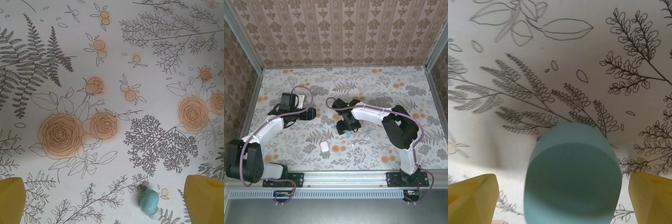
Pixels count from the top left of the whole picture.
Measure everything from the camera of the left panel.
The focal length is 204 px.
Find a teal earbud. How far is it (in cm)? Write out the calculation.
Location: (149, 201)
Opposite edges: (146, 214), (152, 190)
Size in pixels = √((152 − 146)² + (214 − 190)²) = 25 px
Real size ≈ 2.2 cm
Depth = focal length × real size ÷ size in pixels = 204 × 2.2 ÷ 25 = 18.0 cm
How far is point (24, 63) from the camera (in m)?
0.19
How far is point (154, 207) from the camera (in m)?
0.18
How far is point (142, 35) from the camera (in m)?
0.23
